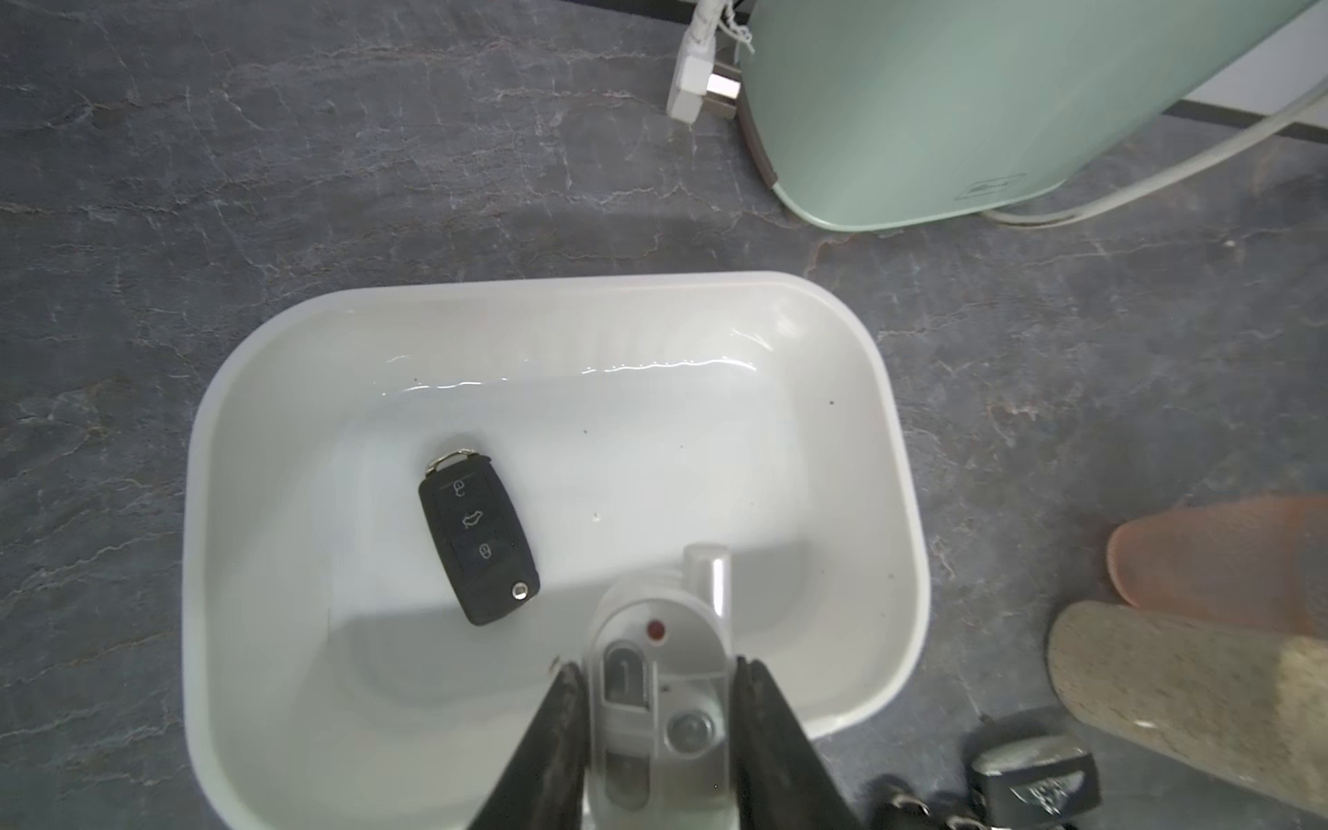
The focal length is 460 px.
how far away is the black key at <478, 535> from the camera in this shot

20 cm.

Say which is nearer to the lens: the pale car key at <658, 647> or the toaster at <970, 108>.

The pale car key.

Camera-to-silver car key at <631, 678> range?

9 cm.

